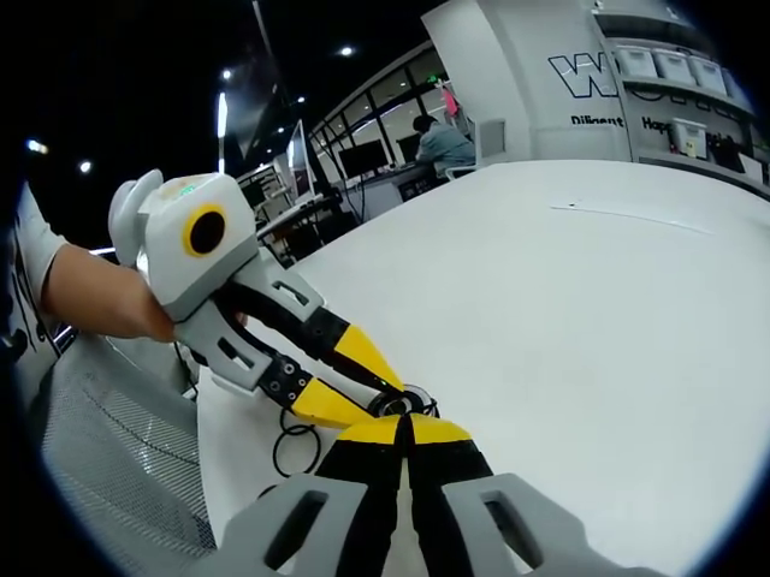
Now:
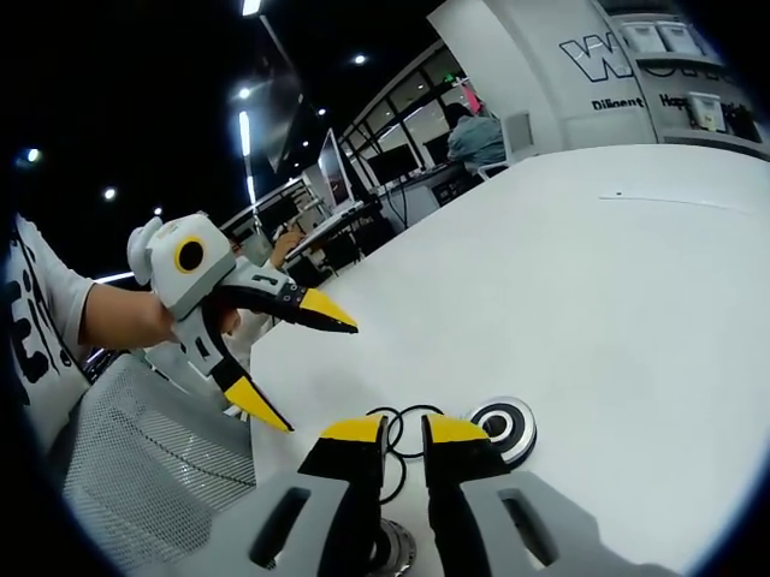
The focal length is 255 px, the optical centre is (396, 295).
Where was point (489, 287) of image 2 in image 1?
[420, 285]
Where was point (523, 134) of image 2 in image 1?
[497, 140]
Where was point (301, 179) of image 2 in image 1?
[272, 166]
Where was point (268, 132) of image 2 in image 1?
[242, 118]
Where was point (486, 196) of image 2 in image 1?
[443, 198]
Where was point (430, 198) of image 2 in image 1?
[394, 195]
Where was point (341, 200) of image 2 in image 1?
[302, 191]
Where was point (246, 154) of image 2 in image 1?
[220, 136]
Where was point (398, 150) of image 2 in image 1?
[371, 145]
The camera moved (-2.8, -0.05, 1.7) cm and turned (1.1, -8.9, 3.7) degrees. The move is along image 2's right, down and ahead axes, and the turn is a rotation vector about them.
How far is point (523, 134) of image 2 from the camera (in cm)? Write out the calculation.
Same point in image 1: (497, 140)
Lens distortion: too large to triangulate
Estimated depth: about 144.3 cm
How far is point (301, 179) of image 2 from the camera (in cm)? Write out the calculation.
Same point in image 1: (272, 166)
Lens distortion: too large to triangulate
Estimated depth: about 436.1 cm
